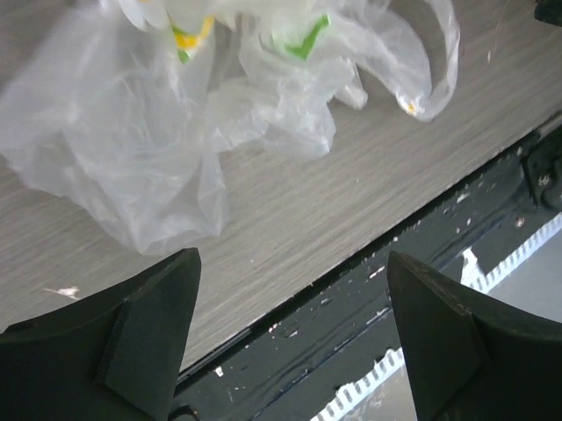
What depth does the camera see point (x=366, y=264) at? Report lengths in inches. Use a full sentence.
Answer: The depth of point (x=366, y=264) is 13.7 inches.
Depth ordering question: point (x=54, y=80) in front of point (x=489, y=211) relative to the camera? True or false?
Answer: true
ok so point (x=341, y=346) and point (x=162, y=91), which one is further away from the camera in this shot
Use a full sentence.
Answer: Of the two, point (x=341, y=346) and point (x=162, y=91), the farther is point (x=341, y=346).
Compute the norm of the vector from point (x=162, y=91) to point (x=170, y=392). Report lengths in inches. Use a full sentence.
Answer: Taking depth into account, point (x=162, y=91) and point (x=170, y=392) are 7.3 inches apart.
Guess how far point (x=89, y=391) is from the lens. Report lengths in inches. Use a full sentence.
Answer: The distance between the lens and point (x=89, y=391) is 2.9 inches.
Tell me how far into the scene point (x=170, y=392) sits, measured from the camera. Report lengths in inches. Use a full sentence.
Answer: Relative to the camera, point (x=170, y=392) sits at a depth of 4.7 inches.
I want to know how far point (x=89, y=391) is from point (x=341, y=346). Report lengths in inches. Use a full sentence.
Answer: The distance from point (x=89, y=391) to point (x=341, y=346) is 12.0 inches.
